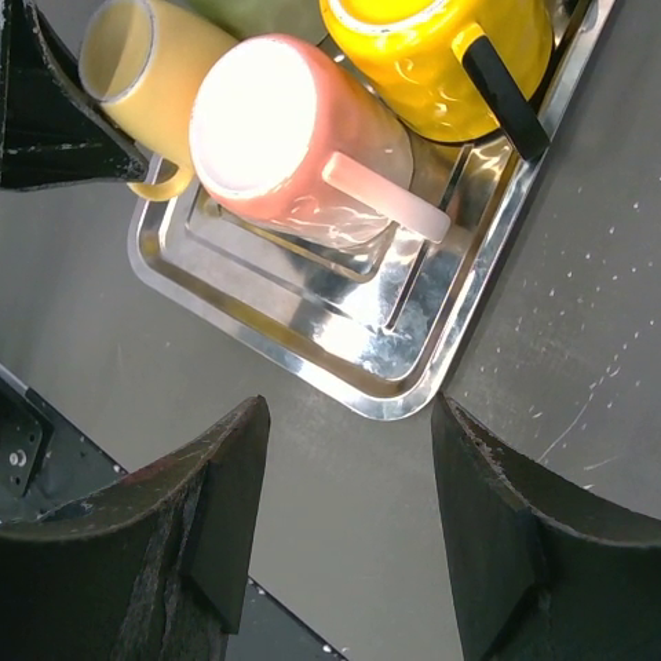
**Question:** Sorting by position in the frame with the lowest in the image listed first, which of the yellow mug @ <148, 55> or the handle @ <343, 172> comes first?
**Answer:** The handle.

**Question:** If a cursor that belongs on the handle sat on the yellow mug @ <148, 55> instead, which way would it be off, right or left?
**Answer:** Left.

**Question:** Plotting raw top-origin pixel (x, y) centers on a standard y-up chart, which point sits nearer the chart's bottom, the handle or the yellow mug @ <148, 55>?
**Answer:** The yellow mug.

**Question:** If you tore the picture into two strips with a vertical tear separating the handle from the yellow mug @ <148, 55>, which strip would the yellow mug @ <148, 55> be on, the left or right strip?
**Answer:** Left.

